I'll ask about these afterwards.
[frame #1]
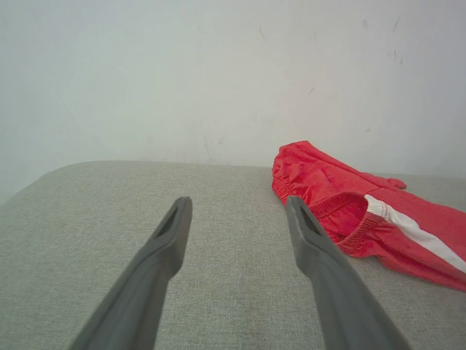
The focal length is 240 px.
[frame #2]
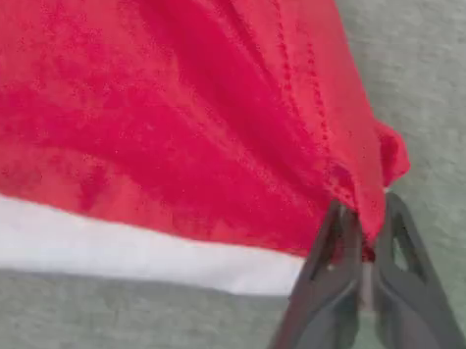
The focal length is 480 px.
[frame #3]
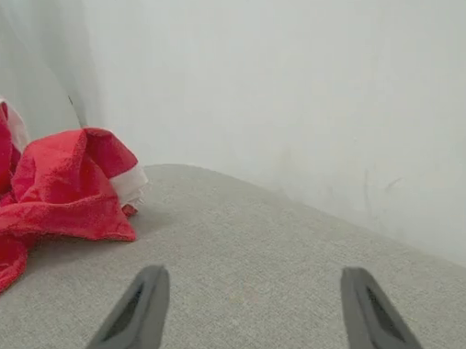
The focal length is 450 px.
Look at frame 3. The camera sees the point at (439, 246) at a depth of 21.2 in.
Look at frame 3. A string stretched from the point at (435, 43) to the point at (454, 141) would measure 4.2 in.
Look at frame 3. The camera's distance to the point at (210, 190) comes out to 21.5 in.
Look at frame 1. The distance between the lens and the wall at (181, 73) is 20.4 in.
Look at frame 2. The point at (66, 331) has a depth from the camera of 4.6 in.
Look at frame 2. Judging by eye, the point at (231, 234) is 4.1 in from the camera.
